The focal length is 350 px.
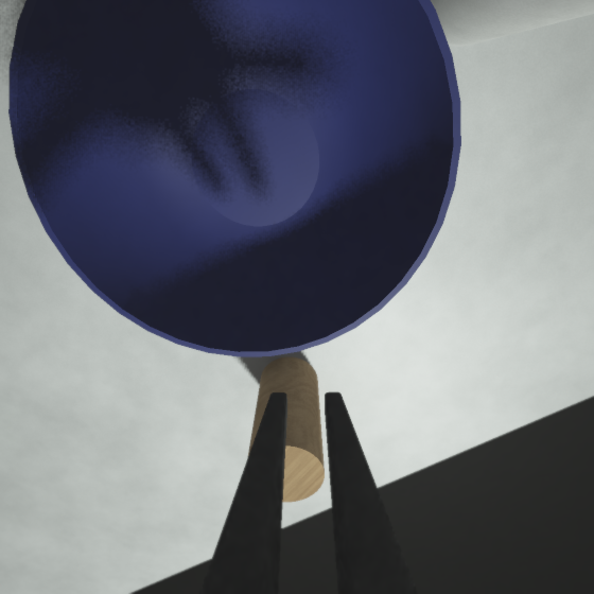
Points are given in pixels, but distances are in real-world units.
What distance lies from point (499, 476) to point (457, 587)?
2.842 feet

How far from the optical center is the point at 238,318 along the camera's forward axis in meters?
0.193

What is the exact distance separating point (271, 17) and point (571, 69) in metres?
0.154

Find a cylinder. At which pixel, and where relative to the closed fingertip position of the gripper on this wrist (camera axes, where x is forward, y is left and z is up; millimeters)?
[298,426], offset (56, 3, -31)

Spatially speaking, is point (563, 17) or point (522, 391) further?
point (522, 391)

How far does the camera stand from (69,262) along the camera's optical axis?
6.22 inches

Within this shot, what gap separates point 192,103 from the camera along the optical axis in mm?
185

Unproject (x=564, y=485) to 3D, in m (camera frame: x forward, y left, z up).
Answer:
(1.642, -1.239, -0.871)

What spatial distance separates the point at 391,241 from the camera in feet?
0.572

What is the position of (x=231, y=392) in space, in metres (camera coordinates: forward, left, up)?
(0.268, 0.049, -0.072)

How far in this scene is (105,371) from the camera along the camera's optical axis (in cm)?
26.1

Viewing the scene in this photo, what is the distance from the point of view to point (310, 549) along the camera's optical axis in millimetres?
1852

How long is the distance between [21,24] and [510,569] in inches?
105.07

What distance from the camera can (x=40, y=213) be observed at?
0.149 metres

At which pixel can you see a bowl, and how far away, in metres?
(238, 158), 0.197 metres

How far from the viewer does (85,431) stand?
28.4cm

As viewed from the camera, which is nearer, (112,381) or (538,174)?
(538,174)

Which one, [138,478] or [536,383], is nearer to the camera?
[536,383]
